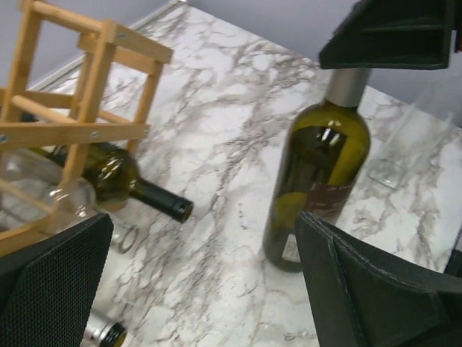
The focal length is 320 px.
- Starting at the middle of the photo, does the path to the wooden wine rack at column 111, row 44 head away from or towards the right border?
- Away from
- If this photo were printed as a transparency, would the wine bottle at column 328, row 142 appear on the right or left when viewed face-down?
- Left
